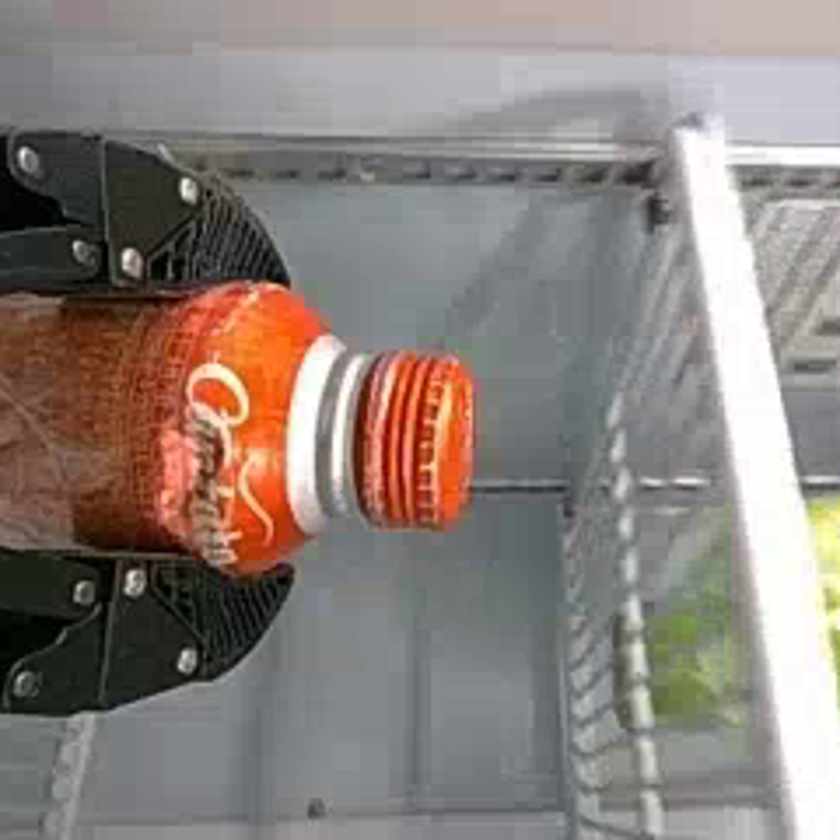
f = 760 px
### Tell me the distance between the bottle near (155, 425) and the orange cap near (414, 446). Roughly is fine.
Roughly 5 cm.

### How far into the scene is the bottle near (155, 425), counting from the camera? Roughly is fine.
Roughly 14 cm.

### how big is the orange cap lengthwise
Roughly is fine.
Roughly 4 cm.

